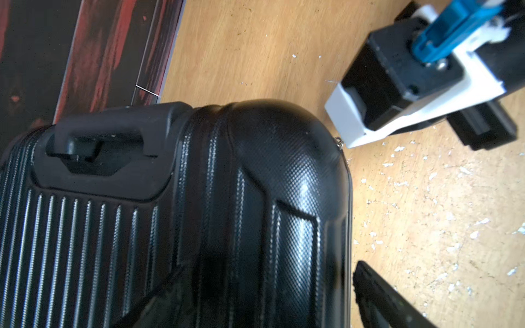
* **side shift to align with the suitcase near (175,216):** 5.4 cm to the left
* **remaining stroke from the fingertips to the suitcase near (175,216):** 2.3 cm
